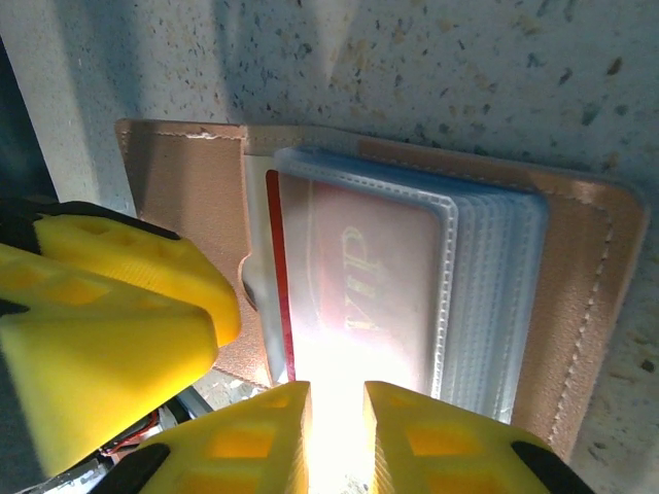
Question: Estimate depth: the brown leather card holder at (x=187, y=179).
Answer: 16.1 centimetres

